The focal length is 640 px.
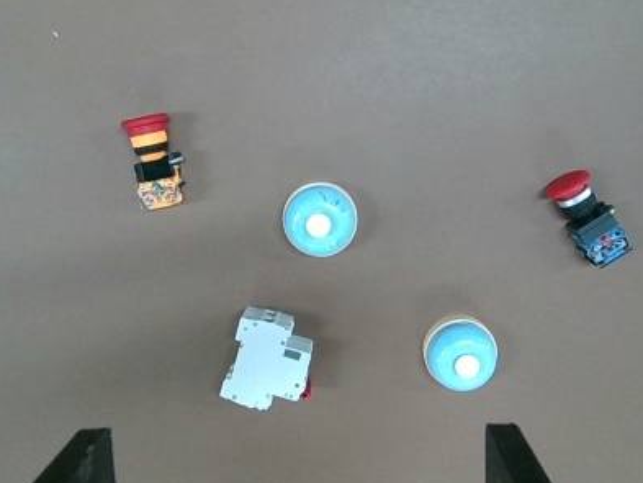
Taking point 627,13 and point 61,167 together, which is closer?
point 627,13

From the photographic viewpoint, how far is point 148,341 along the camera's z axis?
0.579 m

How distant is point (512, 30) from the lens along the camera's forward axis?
51.2cm

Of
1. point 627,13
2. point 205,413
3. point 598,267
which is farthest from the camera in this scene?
point 205,413

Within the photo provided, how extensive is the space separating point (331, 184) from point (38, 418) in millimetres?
347

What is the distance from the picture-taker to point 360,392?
579mm

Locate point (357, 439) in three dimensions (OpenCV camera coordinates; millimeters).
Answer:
(33, 181, 588)

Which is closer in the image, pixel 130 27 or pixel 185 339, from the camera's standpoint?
pixel 130 27

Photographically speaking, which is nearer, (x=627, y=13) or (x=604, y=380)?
(x=627, y=13)

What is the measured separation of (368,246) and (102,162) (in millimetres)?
242

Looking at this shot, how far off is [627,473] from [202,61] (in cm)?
53.1

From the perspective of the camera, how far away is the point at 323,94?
530 millimetres

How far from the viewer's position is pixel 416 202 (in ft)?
1.784

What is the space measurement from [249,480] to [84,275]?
0.241m

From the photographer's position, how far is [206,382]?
584mm

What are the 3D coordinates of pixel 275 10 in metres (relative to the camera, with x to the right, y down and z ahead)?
(-0.038, -0.192, 0.519)

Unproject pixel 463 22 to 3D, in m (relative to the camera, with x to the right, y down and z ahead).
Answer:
(0.118, -0.182, 0.513)

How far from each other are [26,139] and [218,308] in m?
0.221

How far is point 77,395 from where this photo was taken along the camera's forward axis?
0.593m

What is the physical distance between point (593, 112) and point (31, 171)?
1.591ft

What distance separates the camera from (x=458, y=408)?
578 mm

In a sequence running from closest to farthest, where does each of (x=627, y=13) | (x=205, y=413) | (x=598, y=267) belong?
(x=627, y=13)
(x=598, y=267)
(x=205, y=413)

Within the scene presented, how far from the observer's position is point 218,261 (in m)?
0.563
